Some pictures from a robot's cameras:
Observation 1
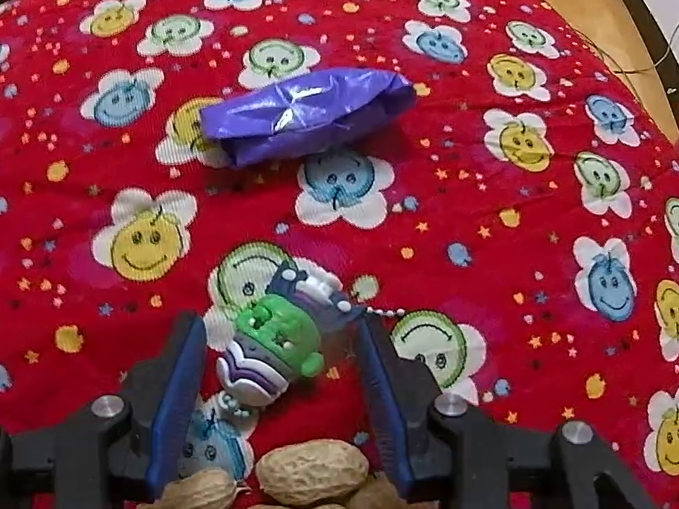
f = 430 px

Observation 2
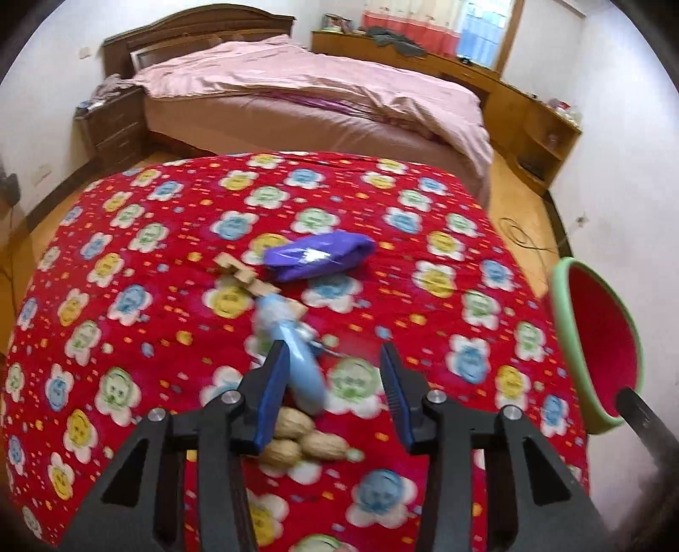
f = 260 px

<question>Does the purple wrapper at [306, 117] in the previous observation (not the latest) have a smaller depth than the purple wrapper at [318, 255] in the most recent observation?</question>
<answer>yes</answer>
